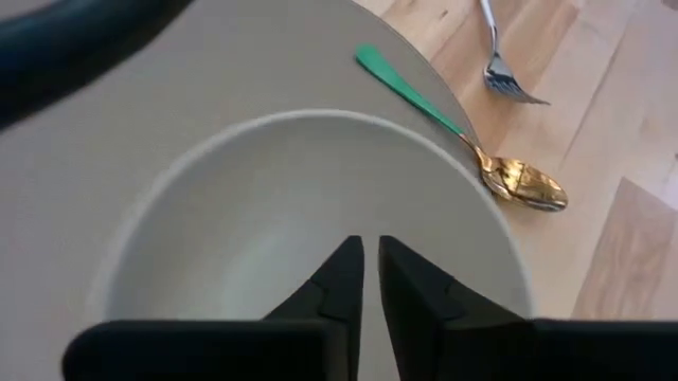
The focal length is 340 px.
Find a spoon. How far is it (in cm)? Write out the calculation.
Position in the image: (514, 179)
Opposite edges: (359, 63), (556, 210)
Apparent span = sqrt((556 - 359)**2 + (210 - 63)**2) = 246 px
Actual span ~ 16.5 cm
Depth = focal length * actual span / apparent span = 340 * 16.5 / 246 = 22.8 cm
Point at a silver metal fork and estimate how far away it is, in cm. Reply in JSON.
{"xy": [500, 80], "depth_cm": 26.4}
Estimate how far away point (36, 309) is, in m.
0.165
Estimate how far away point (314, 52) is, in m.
0.247
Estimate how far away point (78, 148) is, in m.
0.195
